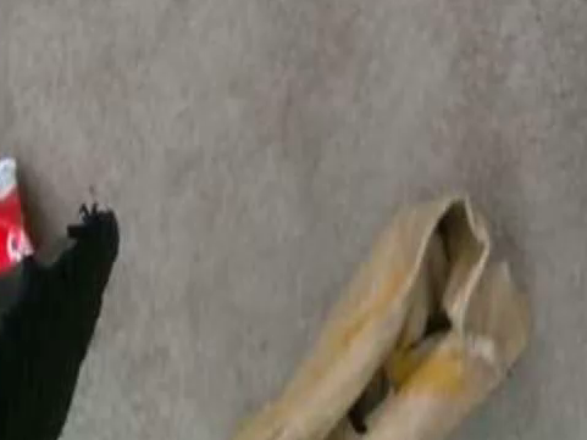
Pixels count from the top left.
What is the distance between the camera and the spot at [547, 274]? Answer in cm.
25.9
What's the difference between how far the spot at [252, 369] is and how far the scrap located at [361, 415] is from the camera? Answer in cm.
6.4
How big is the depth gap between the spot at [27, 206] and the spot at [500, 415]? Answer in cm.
11.0
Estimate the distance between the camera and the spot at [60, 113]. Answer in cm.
36.7
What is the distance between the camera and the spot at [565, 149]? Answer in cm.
26.0
